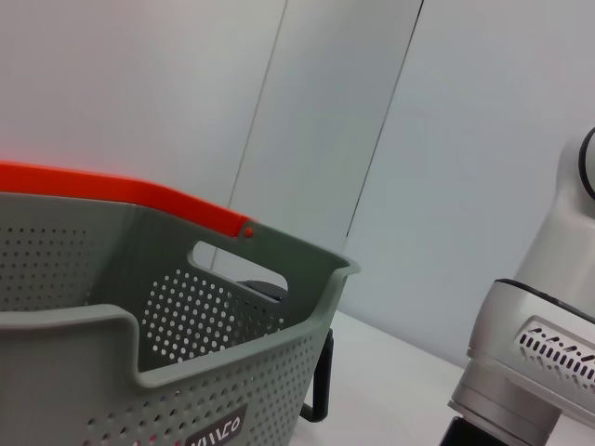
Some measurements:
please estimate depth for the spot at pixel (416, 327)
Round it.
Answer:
~99 cm
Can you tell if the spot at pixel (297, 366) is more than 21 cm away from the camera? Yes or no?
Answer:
Yes
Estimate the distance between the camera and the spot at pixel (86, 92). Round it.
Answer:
~49 cm
